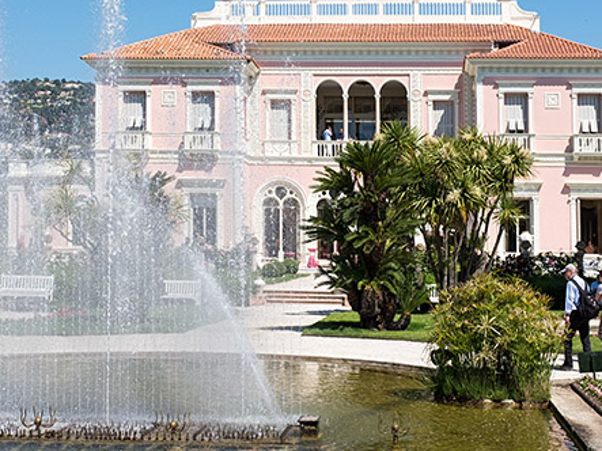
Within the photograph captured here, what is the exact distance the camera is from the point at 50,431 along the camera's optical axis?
29.5ft

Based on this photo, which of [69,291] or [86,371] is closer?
[86,371]

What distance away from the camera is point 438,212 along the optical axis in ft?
69.8

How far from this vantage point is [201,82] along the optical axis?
35.7 metres

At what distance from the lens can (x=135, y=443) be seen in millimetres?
8772

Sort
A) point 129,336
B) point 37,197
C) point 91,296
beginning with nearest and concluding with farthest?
point 129,336, point 91,296, point 37,197

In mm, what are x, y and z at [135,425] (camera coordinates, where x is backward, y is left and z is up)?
(-9344, 1606, -1940)

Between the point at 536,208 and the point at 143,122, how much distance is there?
14.9 metres

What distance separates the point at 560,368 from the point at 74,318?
10674 mm

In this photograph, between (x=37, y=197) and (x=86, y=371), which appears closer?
(x=86, y=371)

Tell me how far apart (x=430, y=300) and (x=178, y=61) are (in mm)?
16410

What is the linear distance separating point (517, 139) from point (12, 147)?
1900 centimetres

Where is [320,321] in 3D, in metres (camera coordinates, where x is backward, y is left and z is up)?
(-21.11, -0.40, -2.07)

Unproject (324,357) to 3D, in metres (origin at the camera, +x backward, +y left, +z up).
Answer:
(-14.99, -0.35, -2.03)

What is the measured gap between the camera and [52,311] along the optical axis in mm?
22660

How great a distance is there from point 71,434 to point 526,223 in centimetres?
2965

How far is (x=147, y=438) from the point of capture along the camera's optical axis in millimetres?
8880

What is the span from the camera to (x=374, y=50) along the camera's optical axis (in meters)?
37.8

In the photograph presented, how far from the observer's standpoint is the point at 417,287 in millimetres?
19516

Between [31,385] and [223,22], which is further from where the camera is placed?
[223,22]

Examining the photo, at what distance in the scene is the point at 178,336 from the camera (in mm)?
18026

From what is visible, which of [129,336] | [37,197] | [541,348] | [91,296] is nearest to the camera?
[541,348]

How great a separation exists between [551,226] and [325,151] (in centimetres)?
871
